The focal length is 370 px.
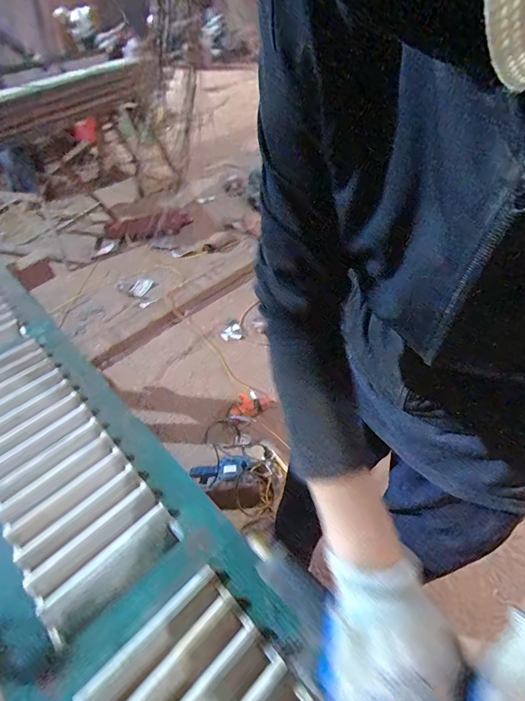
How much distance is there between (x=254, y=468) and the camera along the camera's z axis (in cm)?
124.7

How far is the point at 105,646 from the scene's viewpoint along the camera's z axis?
1.336 ft

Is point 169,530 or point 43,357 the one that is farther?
point 43,357

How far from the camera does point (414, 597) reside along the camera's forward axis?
26.5cm

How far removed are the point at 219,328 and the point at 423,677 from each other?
171.6 cm

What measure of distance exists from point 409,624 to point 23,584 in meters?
0.445

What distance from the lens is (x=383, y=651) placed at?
0.249m

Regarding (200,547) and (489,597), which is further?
(489,597)

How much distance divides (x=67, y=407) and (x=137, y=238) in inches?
89.25

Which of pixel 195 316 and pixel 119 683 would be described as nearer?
pixel 119 683

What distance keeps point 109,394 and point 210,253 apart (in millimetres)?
1840

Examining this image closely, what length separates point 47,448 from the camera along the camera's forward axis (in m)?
0.584

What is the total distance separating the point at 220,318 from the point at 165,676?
1659 millimetres

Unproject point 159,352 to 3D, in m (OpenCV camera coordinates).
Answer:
(-0.498, 0.011, 1.792)

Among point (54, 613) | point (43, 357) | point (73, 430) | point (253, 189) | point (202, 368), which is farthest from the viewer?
point (253, 189)

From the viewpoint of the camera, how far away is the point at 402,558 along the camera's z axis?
277 millimetres

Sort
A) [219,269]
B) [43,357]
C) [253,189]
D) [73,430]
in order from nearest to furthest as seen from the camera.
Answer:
[73,430] < [43,357] < [219,269] < [253,189]

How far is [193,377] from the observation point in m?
1.639

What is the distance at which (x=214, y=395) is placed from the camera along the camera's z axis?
1554 mm

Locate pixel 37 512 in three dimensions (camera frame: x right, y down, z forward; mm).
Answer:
(-310, 222, 511)

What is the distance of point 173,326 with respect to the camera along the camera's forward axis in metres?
1.924

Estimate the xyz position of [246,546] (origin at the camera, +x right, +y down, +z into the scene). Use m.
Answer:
(-0.019, 0.242, 0.459)

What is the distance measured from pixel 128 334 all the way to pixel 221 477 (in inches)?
40.37
